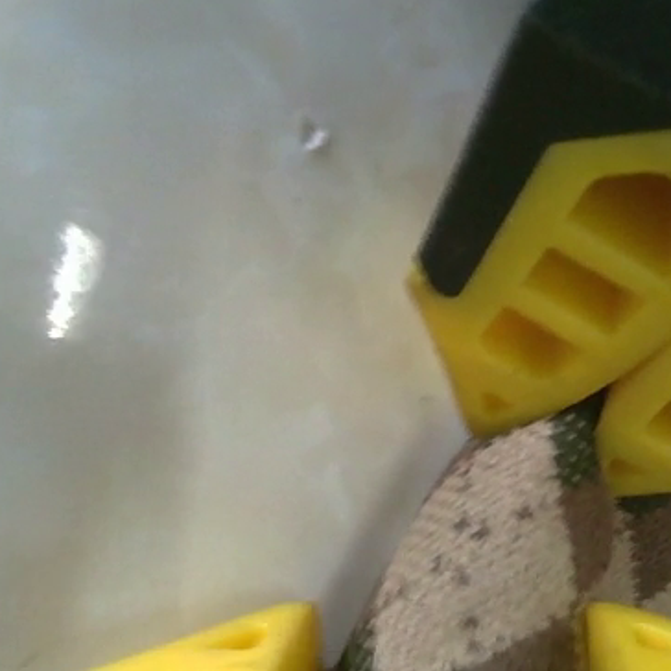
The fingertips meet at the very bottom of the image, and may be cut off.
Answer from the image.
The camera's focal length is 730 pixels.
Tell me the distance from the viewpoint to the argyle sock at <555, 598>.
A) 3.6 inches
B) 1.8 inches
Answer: A
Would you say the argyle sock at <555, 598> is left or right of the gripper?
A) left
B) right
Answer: B
